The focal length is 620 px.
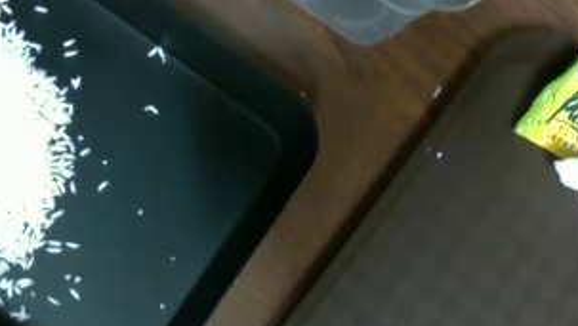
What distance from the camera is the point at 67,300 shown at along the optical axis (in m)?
0.300

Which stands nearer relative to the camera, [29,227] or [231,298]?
[29,227]

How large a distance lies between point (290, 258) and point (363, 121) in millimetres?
86

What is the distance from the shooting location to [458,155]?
0.354 m

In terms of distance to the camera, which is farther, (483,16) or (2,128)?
(483,16)

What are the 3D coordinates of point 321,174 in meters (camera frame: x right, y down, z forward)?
(0.017, 0.007, 0.340)

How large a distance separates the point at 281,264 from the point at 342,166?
6.3 centimetres

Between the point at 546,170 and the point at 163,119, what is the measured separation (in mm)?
218

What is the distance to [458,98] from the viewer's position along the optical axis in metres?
0.357

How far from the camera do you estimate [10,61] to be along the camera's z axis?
0.308 m

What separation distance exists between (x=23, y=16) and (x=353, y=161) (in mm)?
188

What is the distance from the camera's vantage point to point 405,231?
1.116 feet

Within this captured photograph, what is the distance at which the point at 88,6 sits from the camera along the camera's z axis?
1.051ft

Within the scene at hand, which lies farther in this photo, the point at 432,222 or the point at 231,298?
the point at 432,222

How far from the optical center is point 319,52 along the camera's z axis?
1.144ft

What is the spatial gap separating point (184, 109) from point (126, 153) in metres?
0.038

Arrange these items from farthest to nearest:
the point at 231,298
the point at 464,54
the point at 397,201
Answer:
the point at 464,54 → the point at 397,201 → the point at 231,298

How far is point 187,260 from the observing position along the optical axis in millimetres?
315

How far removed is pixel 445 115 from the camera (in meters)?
0.355

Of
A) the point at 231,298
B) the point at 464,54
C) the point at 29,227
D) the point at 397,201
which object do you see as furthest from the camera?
the point at 464,54

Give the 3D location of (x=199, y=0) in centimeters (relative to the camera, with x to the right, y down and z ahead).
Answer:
(-4.9, -8.6, 33.7)

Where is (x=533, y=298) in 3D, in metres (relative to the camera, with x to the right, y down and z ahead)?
(0.136, 0.076, 0.352)
